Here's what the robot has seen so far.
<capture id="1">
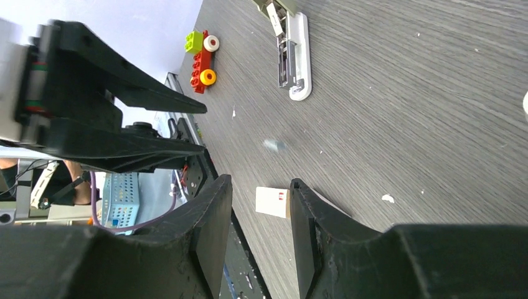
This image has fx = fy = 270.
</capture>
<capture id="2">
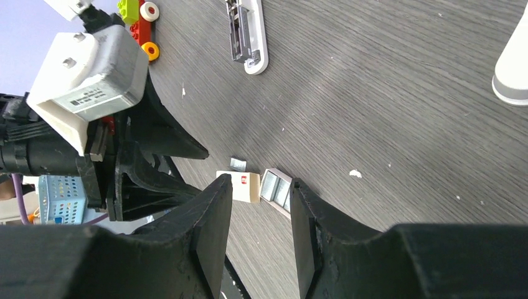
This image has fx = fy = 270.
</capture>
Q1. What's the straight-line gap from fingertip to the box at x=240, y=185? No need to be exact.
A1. 14 cm

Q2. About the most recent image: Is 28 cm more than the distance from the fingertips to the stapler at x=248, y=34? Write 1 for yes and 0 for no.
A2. 1

